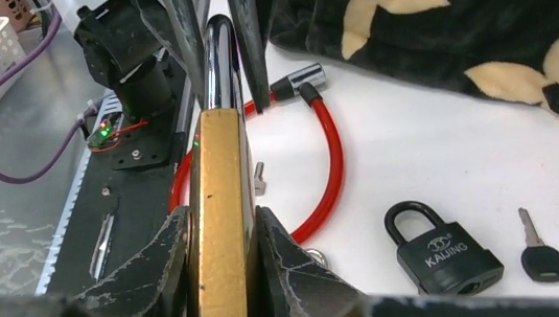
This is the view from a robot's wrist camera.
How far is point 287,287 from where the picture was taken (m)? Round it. 0.08m.
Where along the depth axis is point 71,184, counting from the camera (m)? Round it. 0.49m.
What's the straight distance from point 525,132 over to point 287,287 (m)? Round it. 0.41m.
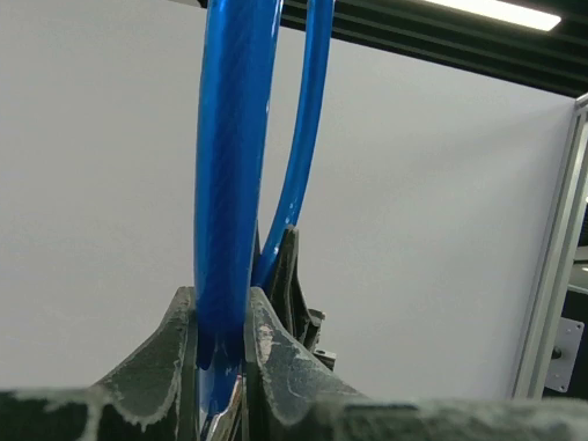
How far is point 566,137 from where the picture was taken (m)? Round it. 0.77m.
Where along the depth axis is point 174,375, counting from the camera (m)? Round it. 0.08m.
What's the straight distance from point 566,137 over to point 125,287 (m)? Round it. 0.67m.
